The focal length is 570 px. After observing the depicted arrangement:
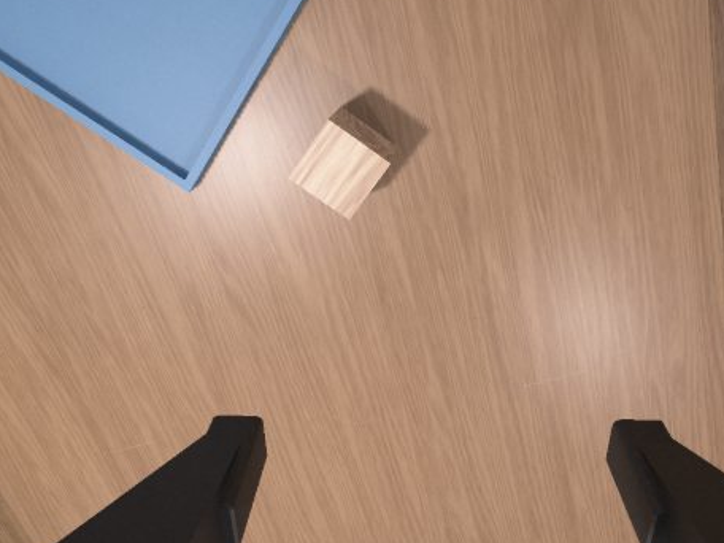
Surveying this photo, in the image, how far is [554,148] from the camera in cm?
37.4

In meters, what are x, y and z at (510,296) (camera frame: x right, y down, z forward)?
(0.111, 0.018, 0.426)

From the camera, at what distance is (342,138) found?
0.345 metres

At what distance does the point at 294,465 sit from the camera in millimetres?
525

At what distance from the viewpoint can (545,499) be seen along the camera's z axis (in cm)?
50.5

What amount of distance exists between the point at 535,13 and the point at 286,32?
0.521 feet

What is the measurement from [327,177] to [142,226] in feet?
0.552

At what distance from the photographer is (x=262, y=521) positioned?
1.835 feet

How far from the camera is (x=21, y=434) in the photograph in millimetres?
549

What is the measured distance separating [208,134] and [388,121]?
0.125 metres

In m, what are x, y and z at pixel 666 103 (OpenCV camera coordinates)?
(0.197, -0.108, 0.352)

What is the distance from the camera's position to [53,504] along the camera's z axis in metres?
0.584

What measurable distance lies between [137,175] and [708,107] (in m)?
0.394

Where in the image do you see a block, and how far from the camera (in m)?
(343, 162), 0.351 m

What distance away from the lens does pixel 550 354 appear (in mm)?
443
